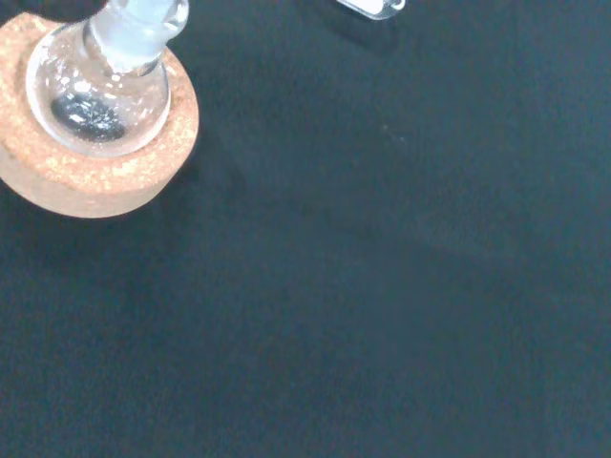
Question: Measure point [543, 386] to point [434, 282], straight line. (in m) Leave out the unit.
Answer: 0.091

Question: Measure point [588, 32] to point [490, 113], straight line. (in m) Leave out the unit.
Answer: 0.168

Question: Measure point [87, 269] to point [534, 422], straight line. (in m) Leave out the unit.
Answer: 0.247

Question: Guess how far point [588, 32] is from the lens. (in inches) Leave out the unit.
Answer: 18.9

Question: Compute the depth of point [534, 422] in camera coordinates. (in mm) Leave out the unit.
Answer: 322

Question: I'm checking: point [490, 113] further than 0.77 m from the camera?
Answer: No

